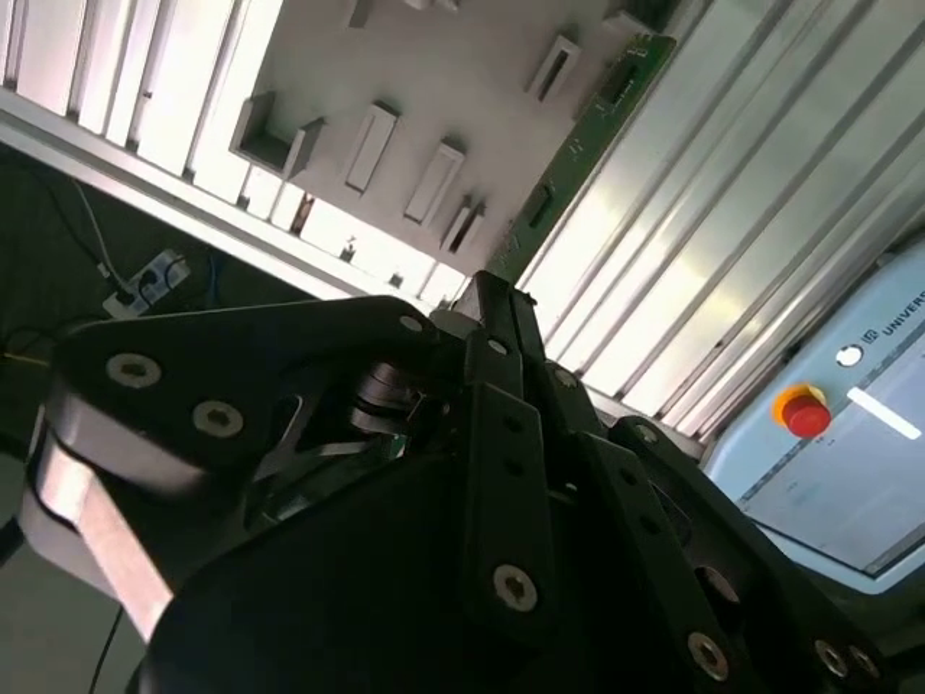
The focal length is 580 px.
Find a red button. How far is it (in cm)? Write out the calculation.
Pixel: (804, 411)
Endpoints: (785, 427), (820, 392)
Size in the image = √((820 - 785)² + (427 - 392)²) = 49 px
Real size ≈ 3.7 cm
Distance = focal length × real size / size in the image = 580 × 3.7 / 49 = 43.8 cm
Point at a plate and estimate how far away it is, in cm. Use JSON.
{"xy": [421, 87], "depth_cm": 35.0}
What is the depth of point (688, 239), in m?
0.396
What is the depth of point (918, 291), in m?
0.371
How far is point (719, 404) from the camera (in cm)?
45.8
